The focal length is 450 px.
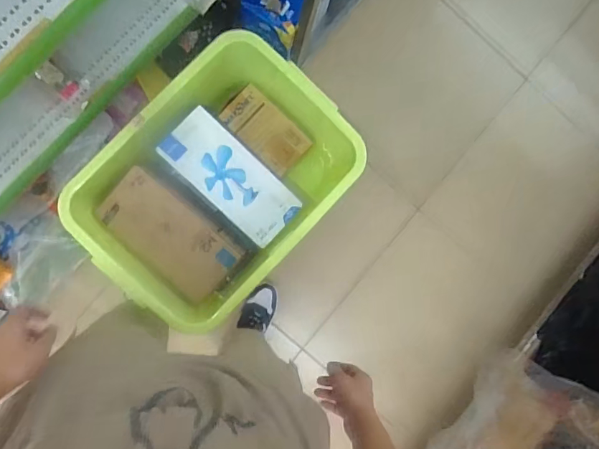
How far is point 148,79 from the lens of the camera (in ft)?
3.85

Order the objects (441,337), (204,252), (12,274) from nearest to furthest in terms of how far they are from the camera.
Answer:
(204,252), (12,274), (441,337)

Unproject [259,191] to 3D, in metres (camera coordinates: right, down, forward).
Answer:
(-0.083, -0.067, 0.920)

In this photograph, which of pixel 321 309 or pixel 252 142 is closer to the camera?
pixel 252 142

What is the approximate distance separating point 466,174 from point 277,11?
0.86 m

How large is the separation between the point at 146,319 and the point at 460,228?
105.4 cm

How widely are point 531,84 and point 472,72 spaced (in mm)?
200

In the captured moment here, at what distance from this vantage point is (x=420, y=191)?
1.49 m

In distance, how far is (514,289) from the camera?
1397mm

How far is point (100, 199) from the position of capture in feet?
2.80

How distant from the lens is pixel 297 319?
1.48 m

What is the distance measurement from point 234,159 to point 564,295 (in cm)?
101.3

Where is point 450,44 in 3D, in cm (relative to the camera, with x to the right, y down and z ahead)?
(49.7, -59.3, 148.0)

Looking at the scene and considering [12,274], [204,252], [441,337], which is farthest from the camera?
[441,337]

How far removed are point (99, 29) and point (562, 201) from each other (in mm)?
1384

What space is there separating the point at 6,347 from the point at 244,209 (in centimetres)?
50.0

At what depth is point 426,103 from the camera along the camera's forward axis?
148.8cm

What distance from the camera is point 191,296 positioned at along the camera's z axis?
0.92 meters

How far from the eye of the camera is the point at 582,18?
5.157 ft

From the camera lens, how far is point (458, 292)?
4.796ft

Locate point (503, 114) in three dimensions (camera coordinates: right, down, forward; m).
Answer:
(0.670, -0.361, 1.471)

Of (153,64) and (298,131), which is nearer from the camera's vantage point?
(298,131)
